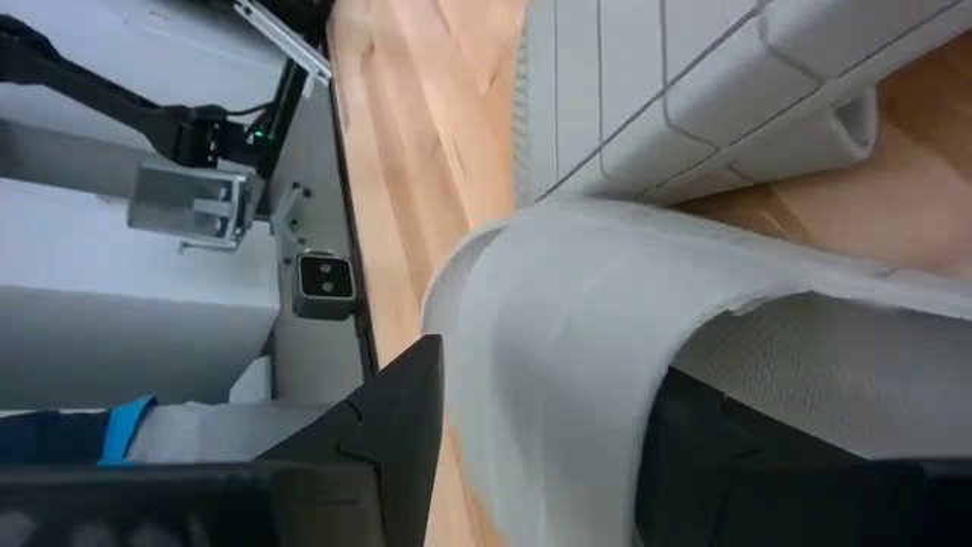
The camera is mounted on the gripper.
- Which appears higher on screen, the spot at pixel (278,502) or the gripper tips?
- In the picture, the gripper tips appear higher than the spot at pixel (278,502).
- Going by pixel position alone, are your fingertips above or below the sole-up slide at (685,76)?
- In the picture, the fingertips are below the sole-up slide at (685,76).
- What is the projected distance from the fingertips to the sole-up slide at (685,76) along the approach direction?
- Still 2.9 cm.
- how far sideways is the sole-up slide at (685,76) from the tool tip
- Looks like 3.7 cm right.
